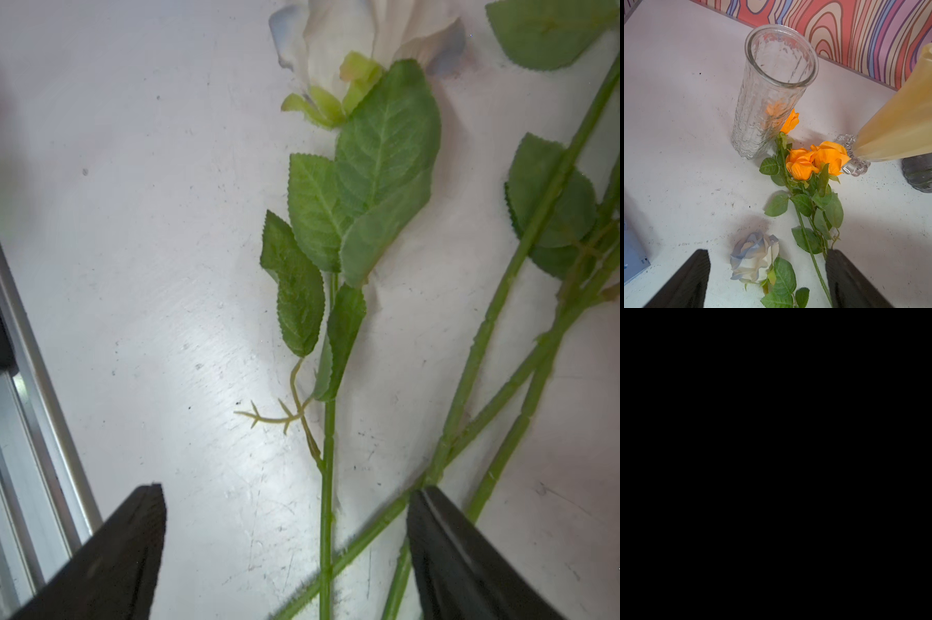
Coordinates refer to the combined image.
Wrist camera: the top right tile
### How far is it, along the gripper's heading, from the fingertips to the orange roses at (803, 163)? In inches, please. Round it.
I'd say 8in.

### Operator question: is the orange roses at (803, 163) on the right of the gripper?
yep

